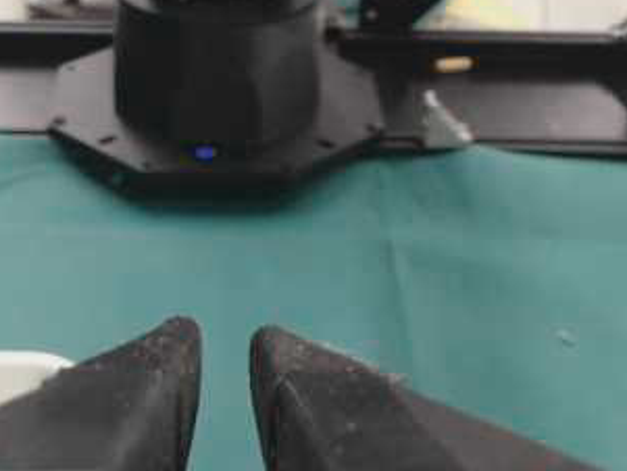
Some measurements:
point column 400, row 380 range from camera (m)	0.65
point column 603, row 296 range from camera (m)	0.73
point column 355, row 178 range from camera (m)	0.84
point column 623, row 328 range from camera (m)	0.71
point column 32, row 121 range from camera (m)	0.88
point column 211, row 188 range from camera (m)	0.80
